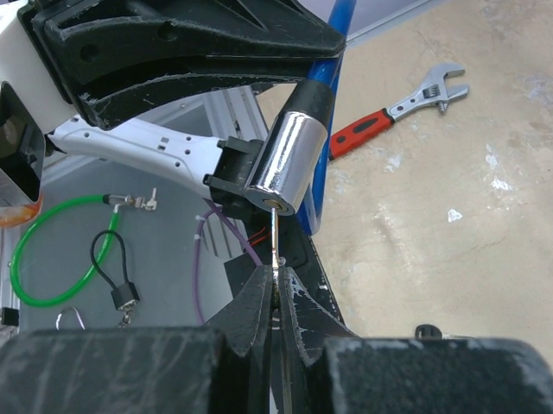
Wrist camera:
pixel (382, 330) distance to camera: 446 millimeters.
distance to pixel (551, 201) minus distance to pixel (30, 34): 286 millimeters.
pixel (38, 228) depth estimate: 692 millimeters.
lens-to-pixel (34, 58) distance: 159 millimeters.
depth reading for pixel (352, 25): 662 millimeters.
pixel (501, 161) camera depth: 476 millimeters.
